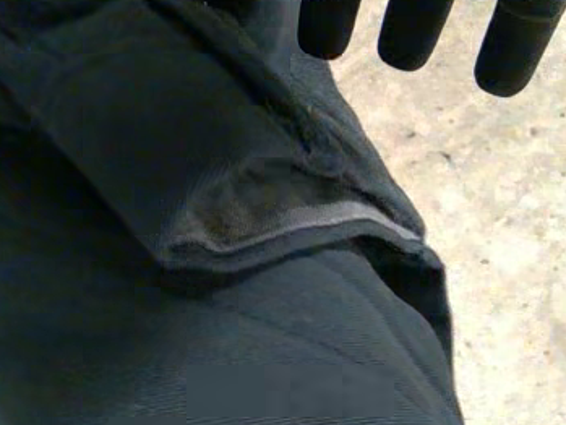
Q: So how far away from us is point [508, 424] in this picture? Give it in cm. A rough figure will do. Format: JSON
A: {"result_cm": 59}
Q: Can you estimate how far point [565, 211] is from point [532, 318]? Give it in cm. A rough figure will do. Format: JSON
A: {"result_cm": 10}
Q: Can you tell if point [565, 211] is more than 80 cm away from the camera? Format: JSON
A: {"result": false}
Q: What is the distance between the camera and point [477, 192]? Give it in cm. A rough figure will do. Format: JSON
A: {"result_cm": 62}
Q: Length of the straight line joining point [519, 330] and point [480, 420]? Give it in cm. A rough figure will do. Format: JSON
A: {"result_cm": 9}
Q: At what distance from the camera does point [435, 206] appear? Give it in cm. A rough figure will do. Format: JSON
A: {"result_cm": 63}
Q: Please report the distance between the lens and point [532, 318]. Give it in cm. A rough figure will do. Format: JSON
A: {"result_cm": 60}
